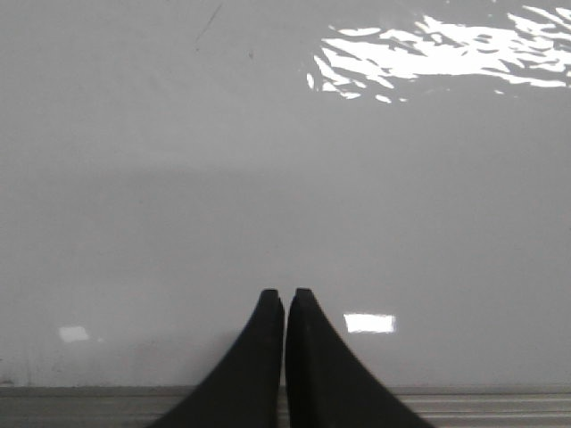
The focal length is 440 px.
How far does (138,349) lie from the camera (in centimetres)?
14.9

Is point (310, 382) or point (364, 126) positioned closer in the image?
point (310, 382)

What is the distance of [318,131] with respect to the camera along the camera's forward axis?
0.521 feet

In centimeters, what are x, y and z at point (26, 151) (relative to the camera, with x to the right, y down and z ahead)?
(-9.4, -1.6, 16.1)

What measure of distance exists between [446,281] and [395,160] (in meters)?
0.045

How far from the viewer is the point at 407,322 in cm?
14.8

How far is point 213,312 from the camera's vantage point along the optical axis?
0.150m

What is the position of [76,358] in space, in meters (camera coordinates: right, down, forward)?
(-0.070, 0.055, 0.149)

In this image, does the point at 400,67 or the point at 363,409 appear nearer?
the point at 363,409

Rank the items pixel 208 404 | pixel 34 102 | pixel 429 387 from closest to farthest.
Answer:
pixel 208 404, pixel 429 387, pixel 34 102

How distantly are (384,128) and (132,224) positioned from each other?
3.77 inches

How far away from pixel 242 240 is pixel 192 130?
0.044m

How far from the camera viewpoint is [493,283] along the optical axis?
148 millimetres

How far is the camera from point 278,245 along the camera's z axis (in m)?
0.153

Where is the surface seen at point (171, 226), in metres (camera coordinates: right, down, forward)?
(-0.040, 0.011, 0.156)

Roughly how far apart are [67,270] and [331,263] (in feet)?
0.301

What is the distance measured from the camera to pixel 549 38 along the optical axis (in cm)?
16.0

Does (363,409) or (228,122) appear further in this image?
(228,122)

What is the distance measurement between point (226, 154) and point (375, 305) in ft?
0.242

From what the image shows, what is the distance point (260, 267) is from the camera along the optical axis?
0.152m

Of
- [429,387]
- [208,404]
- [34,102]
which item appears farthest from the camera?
[34,102]

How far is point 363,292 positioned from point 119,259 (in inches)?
3.35

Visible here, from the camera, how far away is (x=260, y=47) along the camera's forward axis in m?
0.164
